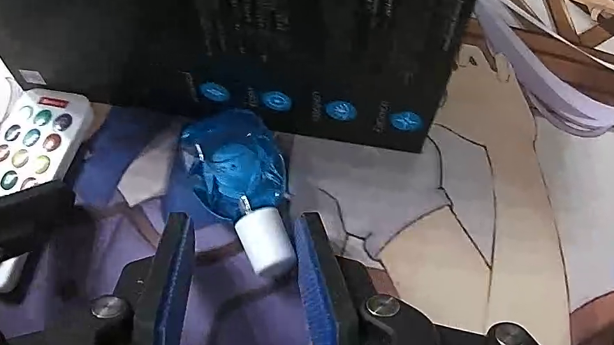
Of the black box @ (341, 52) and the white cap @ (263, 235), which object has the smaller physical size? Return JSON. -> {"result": "white cap"}
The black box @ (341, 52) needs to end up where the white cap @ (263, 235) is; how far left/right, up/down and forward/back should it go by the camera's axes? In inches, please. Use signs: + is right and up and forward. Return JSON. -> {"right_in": -0.9, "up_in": -2.1, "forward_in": 0.1}
